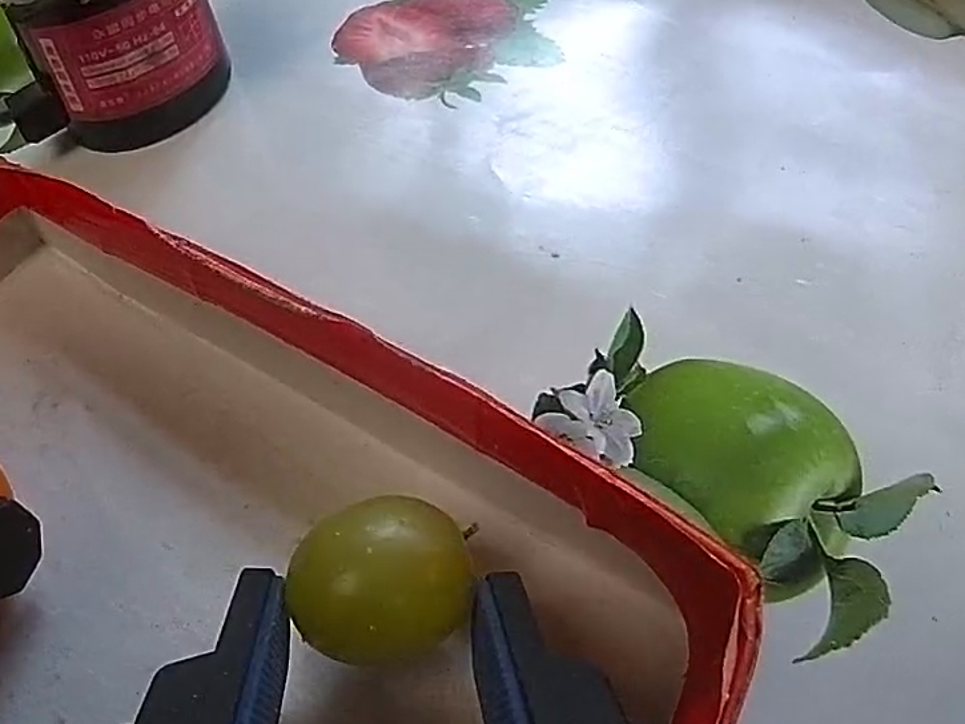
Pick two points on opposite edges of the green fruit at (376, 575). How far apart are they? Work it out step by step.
Real size ≈ 2.4 cm
Edge pixels: (356, 504), (400, 659)
Size in the image = √((400 − 356)² + (659 − 504)²) = 161 px
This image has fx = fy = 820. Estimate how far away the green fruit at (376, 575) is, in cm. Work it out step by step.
Depth = focal length × real size / size in the image = 820 × 2.4 / 161 = 12.2 cm
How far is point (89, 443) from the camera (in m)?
0.171
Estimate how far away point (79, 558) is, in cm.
15.6
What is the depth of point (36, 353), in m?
0.189
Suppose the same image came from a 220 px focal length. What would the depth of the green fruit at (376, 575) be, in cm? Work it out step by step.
Depth = focal length × real size / size in the image = 220 × 2.4 / 161 = 3.3 cm
